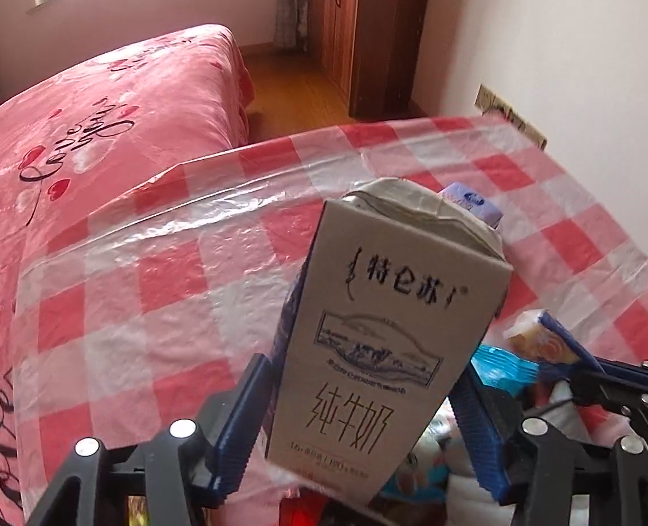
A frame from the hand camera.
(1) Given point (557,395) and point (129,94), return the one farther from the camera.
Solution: Point (129,94)
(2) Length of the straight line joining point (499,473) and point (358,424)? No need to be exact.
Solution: 0.06 meters
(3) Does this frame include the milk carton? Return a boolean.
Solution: True
